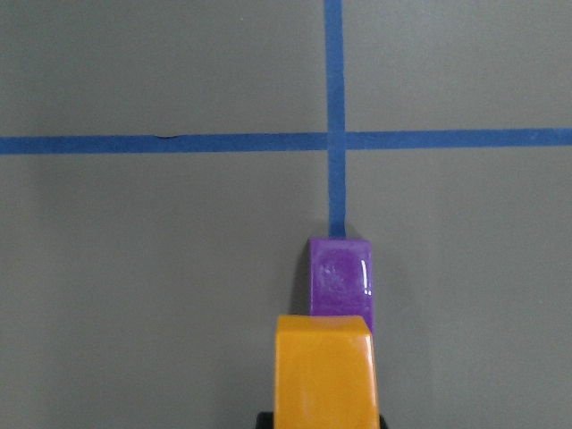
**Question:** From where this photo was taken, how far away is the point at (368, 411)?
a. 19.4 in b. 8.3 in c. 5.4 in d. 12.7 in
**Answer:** c

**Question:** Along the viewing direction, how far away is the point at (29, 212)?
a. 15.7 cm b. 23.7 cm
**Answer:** b

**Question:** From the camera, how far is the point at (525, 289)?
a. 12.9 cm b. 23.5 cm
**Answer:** b

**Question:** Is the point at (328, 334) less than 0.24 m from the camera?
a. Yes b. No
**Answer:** a

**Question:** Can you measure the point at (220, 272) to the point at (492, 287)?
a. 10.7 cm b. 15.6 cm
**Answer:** b

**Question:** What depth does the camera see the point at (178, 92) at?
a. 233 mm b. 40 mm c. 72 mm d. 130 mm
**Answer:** a

